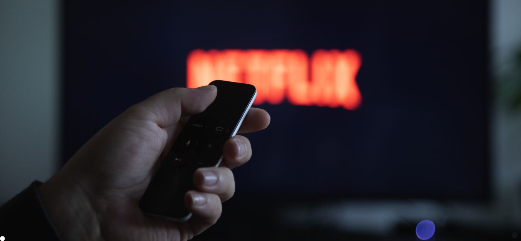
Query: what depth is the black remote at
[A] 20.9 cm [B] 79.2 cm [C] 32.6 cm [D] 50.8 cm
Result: [C] 32.6 cm
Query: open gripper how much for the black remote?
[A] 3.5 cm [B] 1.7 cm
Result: [A] 3.5 cm
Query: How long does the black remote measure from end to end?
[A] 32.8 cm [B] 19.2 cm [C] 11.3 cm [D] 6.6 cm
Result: [C] 11.3 cm
